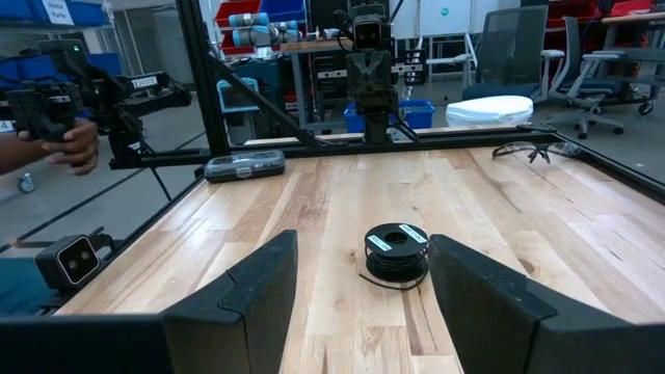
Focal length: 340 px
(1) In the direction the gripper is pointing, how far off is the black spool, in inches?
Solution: 9.0 inches
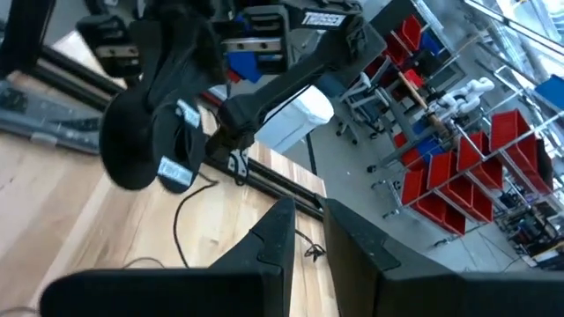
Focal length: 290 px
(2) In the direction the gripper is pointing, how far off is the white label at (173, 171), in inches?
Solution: 2.5 inches
